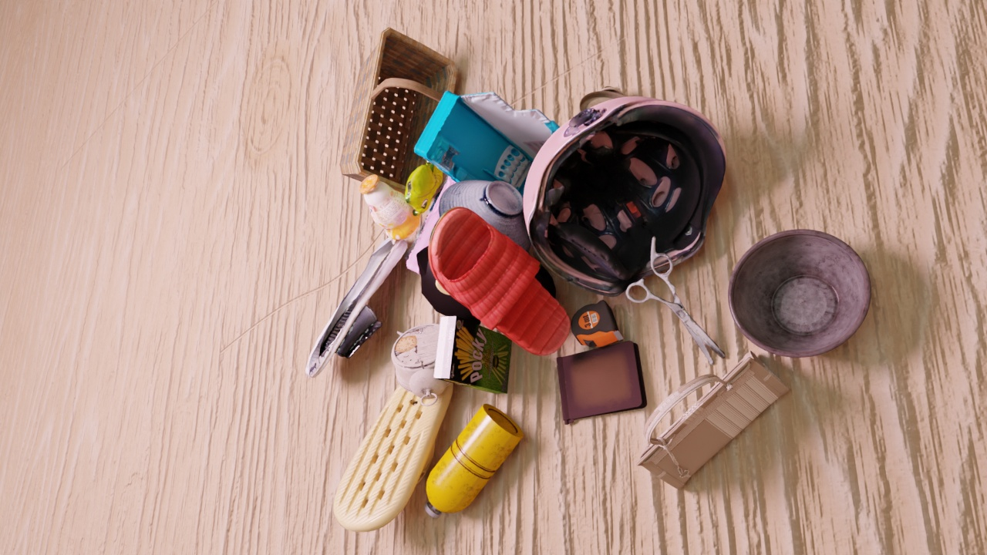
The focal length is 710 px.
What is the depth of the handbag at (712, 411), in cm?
76.4
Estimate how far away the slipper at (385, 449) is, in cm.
102.2
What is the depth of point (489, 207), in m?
0.880
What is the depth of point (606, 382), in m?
0.919
